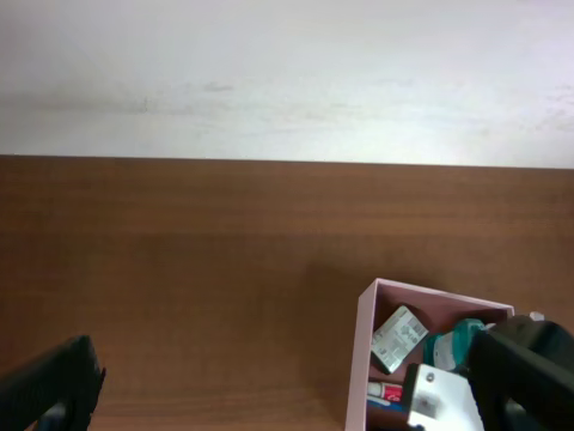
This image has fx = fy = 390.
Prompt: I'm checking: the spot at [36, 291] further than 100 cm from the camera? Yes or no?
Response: no

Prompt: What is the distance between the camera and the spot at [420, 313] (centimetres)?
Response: 59.3 cm

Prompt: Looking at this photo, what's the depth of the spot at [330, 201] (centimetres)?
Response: 69.0 cm

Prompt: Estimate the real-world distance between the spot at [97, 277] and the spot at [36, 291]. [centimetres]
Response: 8.6 cm

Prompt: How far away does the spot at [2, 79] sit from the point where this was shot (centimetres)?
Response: 53.8 cm

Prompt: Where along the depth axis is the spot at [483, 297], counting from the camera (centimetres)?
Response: 62.7 cm

